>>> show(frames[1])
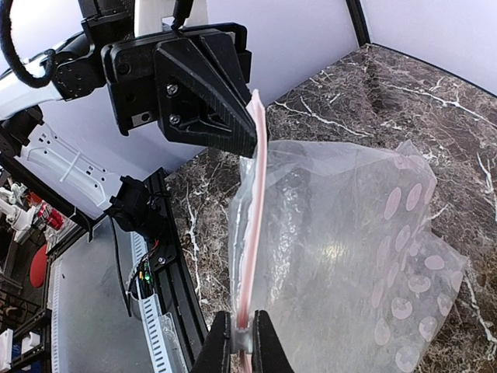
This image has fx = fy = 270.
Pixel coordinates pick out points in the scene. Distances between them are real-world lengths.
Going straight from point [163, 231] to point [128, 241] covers 119 mm.
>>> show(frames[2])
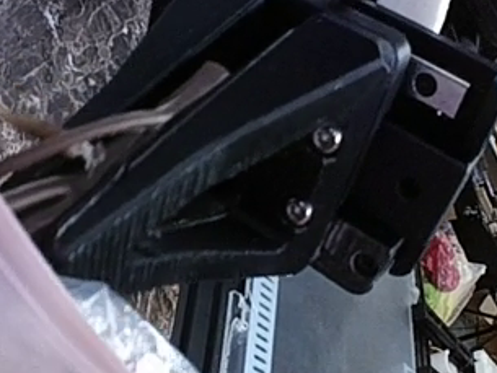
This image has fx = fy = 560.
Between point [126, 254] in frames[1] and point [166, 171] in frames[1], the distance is 261 mm.
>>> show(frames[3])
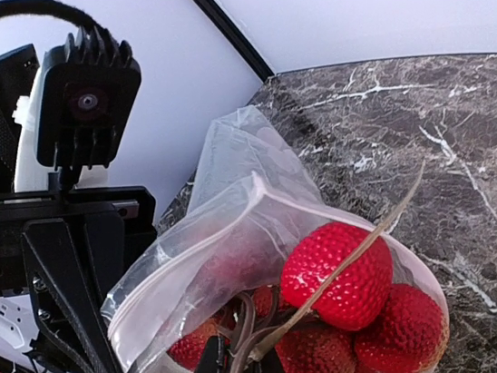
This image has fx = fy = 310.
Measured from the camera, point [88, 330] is 93 mm away.
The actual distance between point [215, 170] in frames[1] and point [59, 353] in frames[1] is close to 626 mm.
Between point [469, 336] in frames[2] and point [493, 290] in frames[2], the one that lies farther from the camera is point [493, 290] in frames[2].
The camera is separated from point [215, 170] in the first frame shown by 600 mm.
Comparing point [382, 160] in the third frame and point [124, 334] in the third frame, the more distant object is point [382, 160] in the third frame.
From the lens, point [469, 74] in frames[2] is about 126 mm away.
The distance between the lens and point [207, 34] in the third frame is 715 mm.
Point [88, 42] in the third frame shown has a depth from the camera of 86 mm.
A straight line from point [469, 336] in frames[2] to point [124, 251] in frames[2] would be 3520 mm long.
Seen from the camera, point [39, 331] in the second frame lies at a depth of 72 mm.
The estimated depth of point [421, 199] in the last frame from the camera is 306 mm.
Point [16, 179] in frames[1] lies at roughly 530 mm from the camera.
